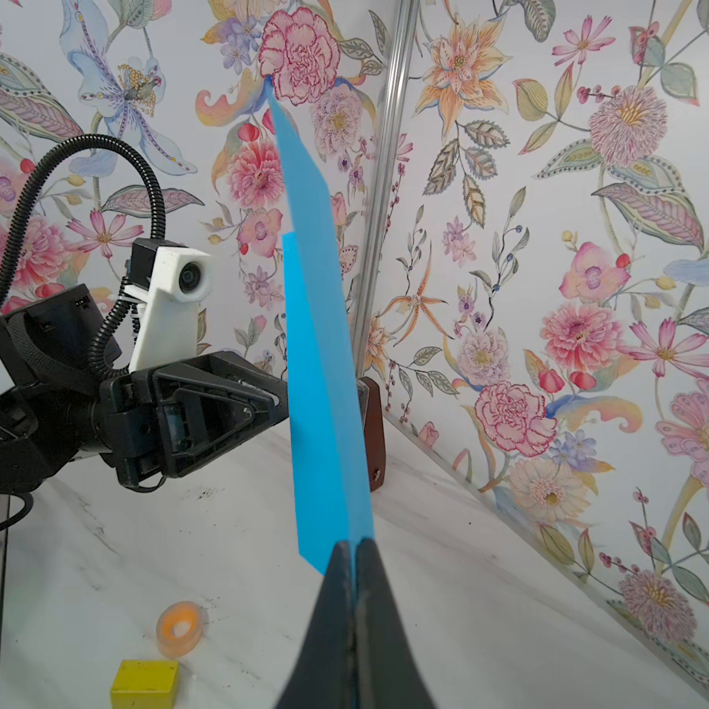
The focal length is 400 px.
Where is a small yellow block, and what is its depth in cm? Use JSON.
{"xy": [143, 688], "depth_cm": 40.2}
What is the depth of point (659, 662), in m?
0.529
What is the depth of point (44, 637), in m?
0.455
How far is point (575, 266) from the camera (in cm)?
62.5
